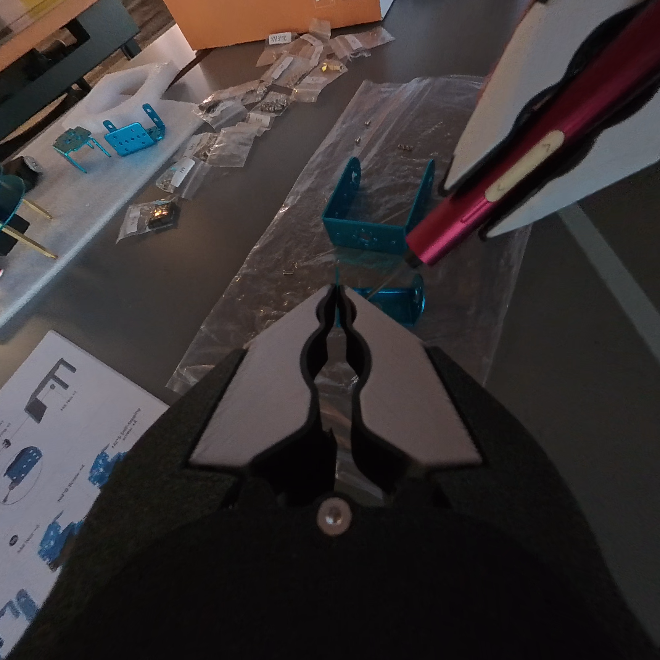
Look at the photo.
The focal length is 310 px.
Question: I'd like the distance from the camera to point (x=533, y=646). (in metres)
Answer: 0.040 metres

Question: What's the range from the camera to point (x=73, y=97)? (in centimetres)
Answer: 134.4 centimetres

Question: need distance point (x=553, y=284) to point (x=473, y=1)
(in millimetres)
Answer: 335 millimetres

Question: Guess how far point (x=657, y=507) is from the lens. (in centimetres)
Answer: 11.6 centimetres

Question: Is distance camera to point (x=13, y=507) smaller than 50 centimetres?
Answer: yep

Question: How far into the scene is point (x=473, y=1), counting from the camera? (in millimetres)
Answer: 291 millimetres

